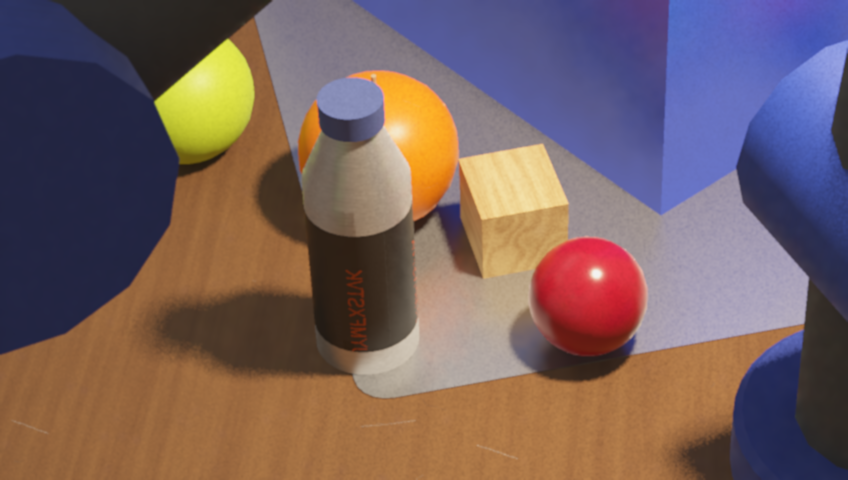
<question>Depth to the ball at (588, 296), please. (Unit: mm) Format: JSON</question>
<answer>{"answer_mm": 1104}</answer>
<question>How much distance separates the camera from the block at (512, 209) in mm? Format: JSON</question>
<answer>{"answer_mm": 1164}</answer>
<question>Depth estimate for the bottle at (360, 233), please. (Unit: mm) Format: JSON</question>
<answer>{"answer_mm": 1078}</answer>
<question>Tell me how far into the scene the surface at (260, 47) sits, measured from the camera. (Unit: mm) Format: JSON</question>
<answer>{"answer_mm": 1336}</answer>
<question>As seen in the photo, which lies farther from the camera: the surface at (162, 170) or the surface at (671, 45)? Format: JSON</question>
<answer>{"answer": "surface at (671, 45)"}</answer>
<question>Say which is more distant from the camera: the surface at (101, 23) or the surface at (550, 103). Format: JSON</question>
<answer>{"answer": "surface at (550, 103)"}</answer>
<question>hey which is further back, the surface at (584, 106) or the surface at (342, 111)
Format: JSON</question>
<answer>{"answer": "surface at (584, 106)"}</answer>
<question>Measure the straight-line distance from the bottle at (360, 233) to the ball at (588, 296). (Unit: mm) Format: JSON</question>
<answer>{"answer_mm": 112}</answer>
